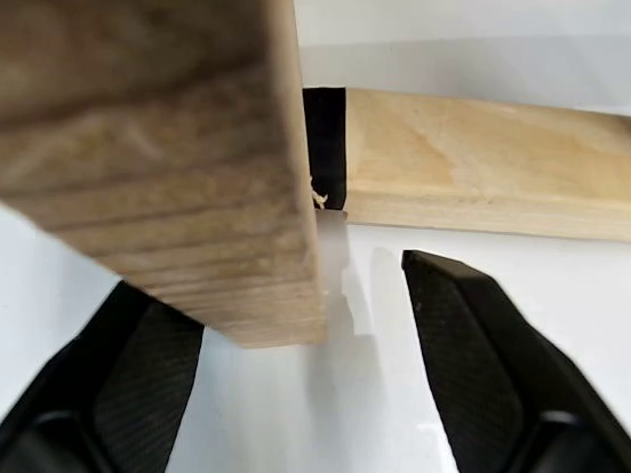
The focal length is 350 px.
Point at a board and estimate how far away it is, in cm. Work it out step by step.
Location: (433, 162)
Opposite edges: (515, 232), (524, 106)
Size in the image = √((524 − 515)² + (232 − 106)²) = 126 px
Physical size ≈ 4.3 cm
Distance = focal length × physical size ÷ size in the image = 350 × 4.3 ÷ 126 = 11.9 cm
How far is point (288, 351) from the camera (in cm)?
11.0
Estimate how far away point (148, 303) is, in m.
0.064
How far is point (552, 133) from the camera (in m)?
0.116
